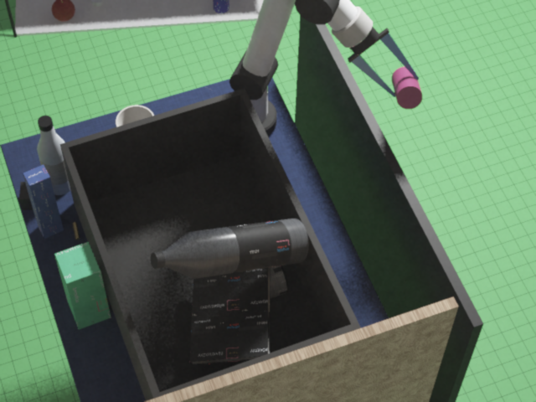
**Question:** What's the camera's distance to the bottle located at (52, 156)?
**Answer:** The camera is 2.49 m from the bottle located at (52, 156).

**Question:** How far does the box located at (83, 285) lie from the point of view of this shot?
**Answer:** About 2.30 m.

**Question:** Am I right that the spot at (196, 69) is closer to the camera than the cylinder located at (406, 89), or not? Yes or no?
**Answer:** No.

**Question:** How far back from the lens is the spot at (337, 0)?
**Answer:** 2.25 m.

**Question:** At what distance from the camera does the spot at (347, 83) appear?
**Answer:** Depth: 2.52 m.

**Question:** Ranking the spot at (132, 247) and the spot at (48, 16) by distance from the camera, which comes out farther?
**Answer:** Looks like the spot at (48, 16).

